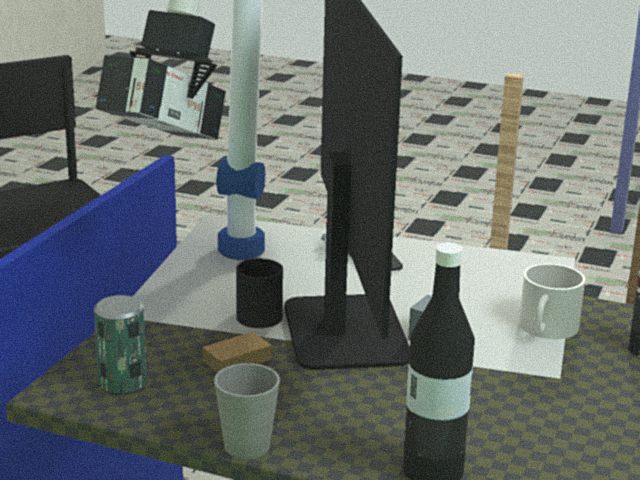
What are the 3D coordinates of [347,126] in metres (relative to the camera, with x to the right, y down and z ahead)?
(0.039, -0.162, 1.696)

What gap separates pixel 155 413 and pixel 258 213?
3.107 metres

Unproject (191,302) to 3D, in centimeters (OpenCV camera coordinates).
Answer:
(-20.3, 9.9, 188.1)

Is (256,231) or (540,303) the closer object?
(540,303)

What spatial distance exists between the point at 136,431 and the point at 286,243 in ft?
2.084

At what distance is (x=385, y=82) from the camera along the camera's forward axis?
139.9cm

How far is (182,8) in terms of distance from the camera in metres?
1.596

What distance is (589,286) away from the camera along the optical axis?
413.5 centimetres

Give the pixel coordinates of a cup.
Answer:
(247,411)

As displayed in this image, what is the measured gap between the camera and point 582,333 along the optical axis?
1.817m

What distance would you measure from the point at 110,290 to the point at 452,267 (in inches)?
32.63

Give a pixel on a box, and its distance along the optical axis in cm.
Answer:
(237,351), 169.0 cm

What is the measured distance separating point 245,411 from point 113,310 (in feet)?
0.838

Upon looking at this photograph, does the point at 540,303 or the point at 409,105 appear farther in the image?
the point at 409,105

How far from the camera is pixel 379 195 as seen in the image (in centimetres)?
146.2

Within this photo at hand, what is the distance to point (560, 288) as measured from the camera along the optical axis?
73.03 inches

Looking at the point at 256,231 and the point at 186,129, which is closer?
the point at 186,129

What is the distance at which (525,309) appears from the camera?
1808 millimetres

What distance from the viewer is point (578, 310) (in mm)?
1797
